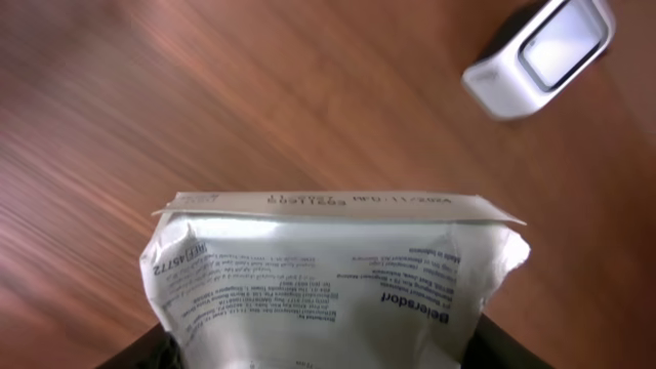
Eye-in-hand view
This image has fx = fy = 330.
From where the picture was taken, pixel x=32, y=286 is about thirty centimetres away.
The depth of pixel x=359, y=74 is thirty-seven centimetres.
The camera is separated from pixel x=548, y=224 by fifty centimetres.
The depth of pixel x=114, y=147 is thirty-one centimetres.
